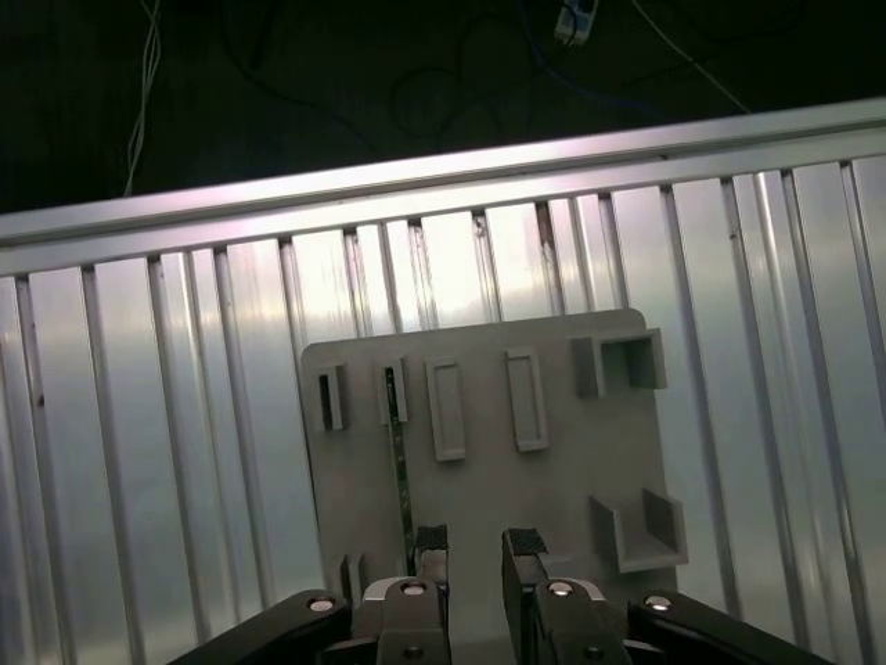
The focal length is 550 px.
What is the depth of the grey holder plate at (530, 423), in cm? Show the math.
Physical size ≈ 20.4 cm
Edge pixels: (319, 514), (661, 473)
Size in pixels = sqrt((661 - 319)^2 + (514 - 473)^2) = 344 px
Depth = focal length * physical size / size in pixels = 550 * 20.4 / 344 = 32.6 cm
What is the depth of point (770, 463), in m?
0.34
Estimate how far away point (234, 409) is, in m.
0.33
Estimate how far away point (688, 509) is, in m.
0.33
